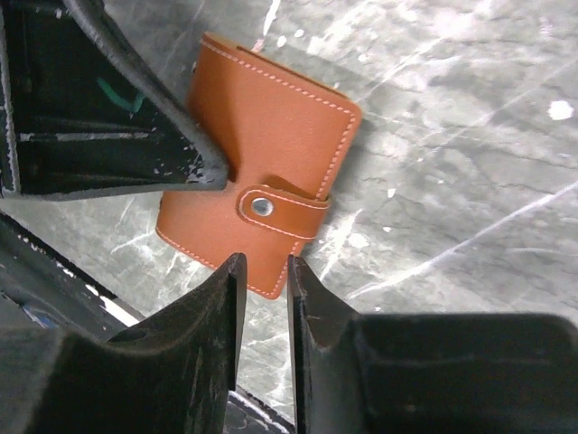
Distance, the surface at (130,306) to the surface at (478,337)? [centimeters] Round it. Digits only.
27
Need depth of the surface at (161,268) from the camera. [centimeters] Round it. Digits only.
24
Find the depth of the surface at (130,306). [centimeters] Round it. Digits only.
26
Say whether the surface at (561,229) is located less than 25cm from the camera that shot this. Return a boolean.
true
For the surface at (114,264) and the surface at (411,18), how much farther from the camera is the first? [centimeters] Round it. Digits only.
11
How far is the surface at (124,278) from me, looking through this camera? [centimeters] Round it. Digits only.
26
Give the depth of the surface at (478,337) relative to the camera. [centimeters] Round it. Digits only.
3
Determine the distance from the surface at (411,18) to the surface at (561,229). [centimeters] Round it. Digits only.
10
